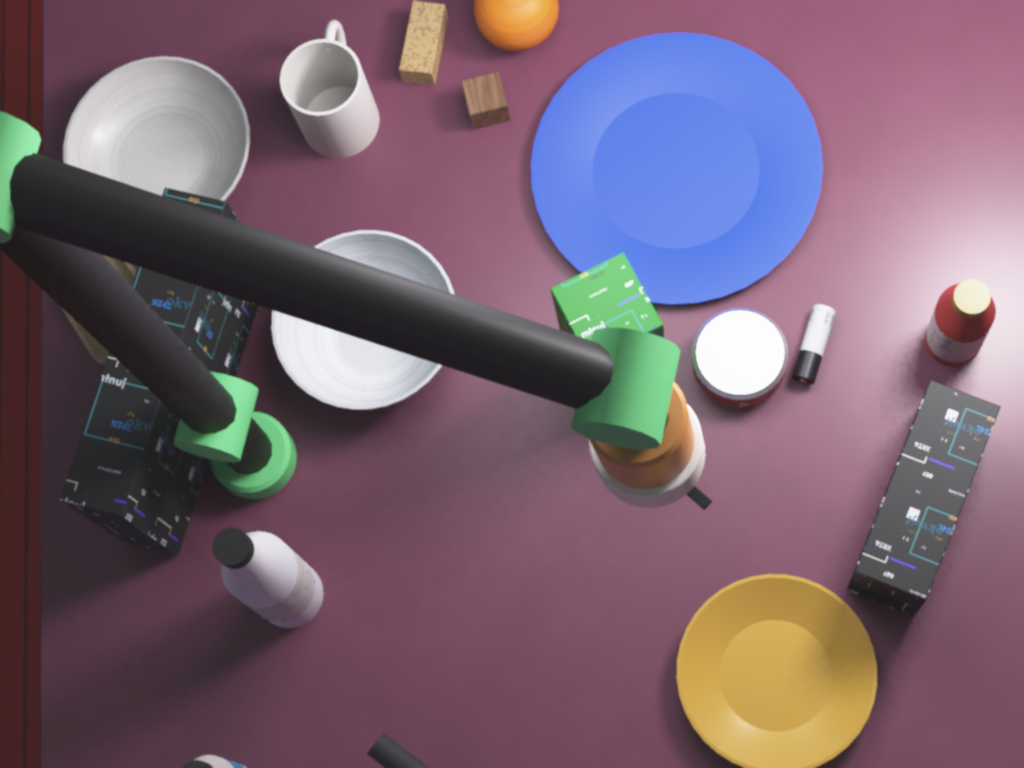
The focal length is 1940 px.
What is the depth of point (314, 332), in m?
1.787
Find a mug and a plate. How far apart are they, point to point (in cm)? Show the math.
Mug: pixel (327, 87), depth ~ 185.7 cm
Plate: pixel (678, 165), depth ~ 180.7 cm
Gap in the image plane ~ 34.1 cm
Depth gap = 185.7 - 180.7 = 5.0 cm
Distance = sqrt(gap in the image plane**2 + depth gap**2) = sqrt(34.1**2 + 5.0**2) = 34.5 cm
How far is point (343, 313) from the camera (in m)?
1.145
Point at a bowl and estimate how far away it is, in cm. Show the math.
Position in the image: (162, 128)
Edges: (83, 97), (247, 151)
Span in pixels = sqrt((247 - 83)**2 + (151 - 97)**2) = 173 px
True span ~ 16.5 cm
Depth = focal length * true span / span in pixels = 1940 * 16.5 / 173 = 185.0 cm
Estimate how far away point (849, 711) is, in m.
1.649
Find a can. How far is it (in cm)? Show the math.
Position in the image: (739, 357)
Edges: (740, 308), (740, 407)
Span in pixels = 407 - 308 = 99 px
True span ~ 8.9 cm
Depth = focal length * true span / span in pixels = 1940 * 8.9 / 99 = 174.4 cm
